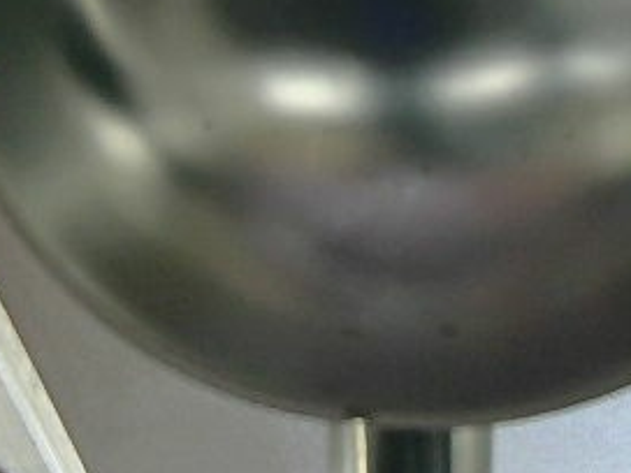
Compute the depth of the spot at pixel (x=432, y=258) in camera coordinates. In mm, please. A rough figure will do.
About 108 millimetres

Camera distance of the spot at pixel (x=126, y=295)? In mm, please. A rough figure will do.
About 118 millimetres

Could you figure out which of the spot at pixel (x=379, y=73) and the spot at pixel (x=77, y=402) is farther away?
The spot at pixel (x=77, y=402)

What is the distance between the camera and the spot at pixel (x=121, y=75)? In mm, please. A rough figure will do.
About 108 millimetres

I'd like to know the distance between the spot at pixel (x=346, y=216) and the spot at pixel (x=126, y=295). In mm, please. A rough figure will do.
About 27 millimetres

